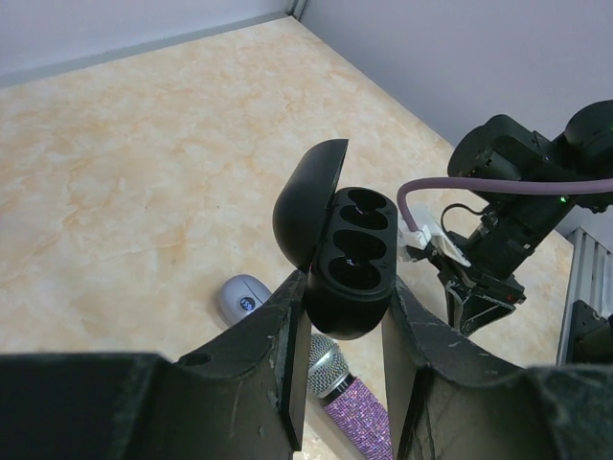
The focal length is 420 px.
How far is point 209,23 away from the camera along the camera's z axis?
70.0cm

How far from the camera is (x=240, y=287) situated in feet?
1.306

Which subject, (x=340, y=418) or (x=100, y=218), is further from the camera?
(x=100, y=218)

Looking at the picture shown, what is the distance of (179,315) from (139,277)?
52 mm

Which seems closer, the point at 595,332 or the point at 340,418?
the point at 340,418

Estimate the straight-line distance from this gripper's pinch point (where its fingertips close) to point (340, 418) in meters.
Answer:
0.244

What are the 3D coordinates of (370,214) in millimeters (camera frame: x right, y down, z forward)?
(21, -5, 137)

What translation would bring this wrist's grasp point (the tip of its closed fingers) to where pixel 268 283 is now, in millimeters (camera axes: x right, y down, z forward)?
(-53, 37, 295)

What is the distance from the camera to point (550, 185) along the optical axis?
0.323 meters

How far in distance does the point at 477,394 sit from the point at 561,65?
31.37 inches

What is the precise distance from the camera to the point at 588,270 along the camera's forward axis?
0.696 meters

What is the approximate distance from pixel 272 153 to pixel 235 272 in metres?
0.197

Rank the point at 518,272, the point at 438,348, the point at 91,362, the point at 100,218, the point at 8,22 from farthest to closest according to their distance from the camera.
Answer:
the point at 518,272
the point at 8,22
the point at 100,218
the point at 438,348
the point at 91,362

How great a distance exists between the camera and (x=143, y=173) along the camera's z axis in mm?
465

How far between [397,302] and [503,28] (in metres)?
0.746

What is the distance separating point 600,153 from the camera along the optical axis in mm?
299

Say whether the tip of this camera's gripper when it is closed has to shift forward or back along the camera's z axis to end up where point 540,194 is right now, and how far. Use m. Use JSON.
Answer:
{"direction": "forward", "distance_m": 0.178}

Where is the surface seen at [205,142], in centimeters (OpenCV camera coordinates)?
(-12.5, -10.9, 52.9)

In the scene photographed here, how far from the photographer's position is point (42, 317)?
0.348 metres

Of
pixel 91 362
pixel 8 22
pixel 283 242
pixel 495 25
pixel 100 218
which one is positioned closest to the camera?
pixel 91 362

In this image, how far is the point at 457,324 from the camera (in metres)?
0.452

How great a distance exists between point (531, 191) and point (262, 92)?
0.435 meters

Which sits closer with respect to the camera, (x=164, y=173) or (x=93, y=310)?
(x=93, y=310)

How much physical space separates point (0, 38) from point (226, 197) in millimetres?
278

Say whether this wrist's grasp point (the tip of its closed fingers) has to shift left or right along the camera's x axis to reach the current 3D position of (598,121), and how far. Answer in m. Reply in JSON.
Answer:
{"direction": "right", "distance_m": 0.218}

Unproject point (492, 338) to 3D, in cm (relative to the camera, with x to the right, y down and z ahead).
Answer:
(24.2, 14.1, 51.5)

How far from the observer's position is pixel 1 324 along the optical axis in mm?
335
